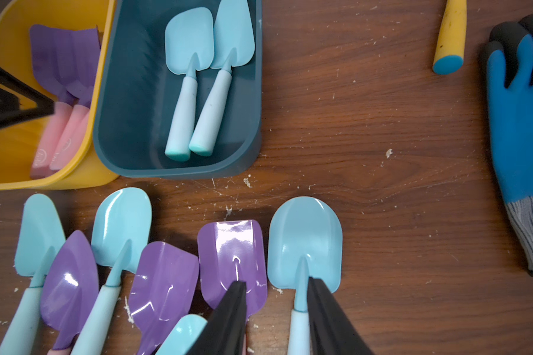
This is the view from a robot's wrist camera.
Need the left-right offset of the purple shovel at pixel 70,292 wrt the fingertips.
Roughly 23.0 centimeters left for the purple shovel at pixel 70,292.

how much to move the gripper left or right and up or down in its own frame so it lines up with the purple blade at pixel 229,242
To line the gripper up with the purple blade at pixel 229,242 in its own frame, it should move 4.5 centimeters left and 6.0 centimeters down.

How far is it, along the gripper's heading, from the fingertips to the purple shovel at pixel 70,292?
Approx. 8.4 centimeters.

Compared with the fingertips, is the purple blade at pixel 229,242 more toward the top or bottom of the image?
The purple blade at pixel 229,242 is nearer the top of the image than the fingertips.

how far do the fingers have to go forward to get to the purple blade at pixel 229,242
About 9.6 centimeters along the axis.

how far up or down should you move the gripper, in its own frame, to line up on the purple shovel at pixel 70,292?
For the arm to point straight at the purple shovel at pixel 70,292, its up/down shift in the end effector's frame is 12.1 centimeters down.

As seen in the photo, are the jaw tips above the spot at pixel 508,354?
Yes.

